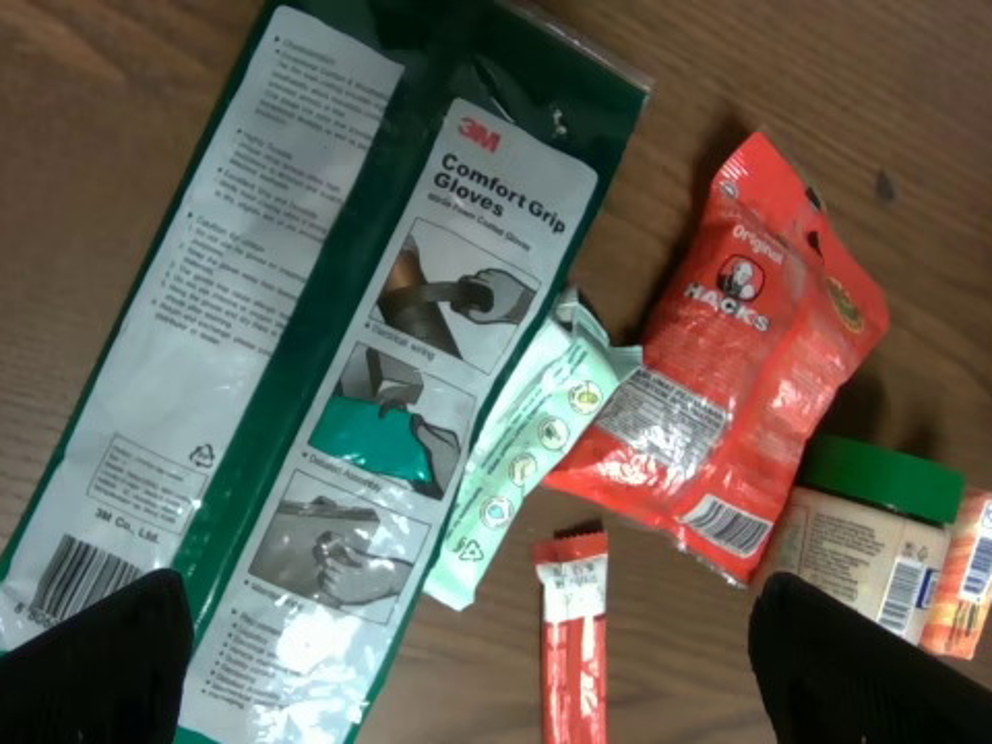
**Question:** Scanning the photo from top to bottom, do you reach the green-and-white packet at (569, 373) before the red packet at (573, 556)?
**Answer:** yes

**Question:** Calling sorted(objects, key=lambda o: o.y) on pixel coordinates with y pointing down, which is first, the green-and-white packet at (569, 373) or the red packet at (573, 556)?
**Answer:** the green-and-white packet

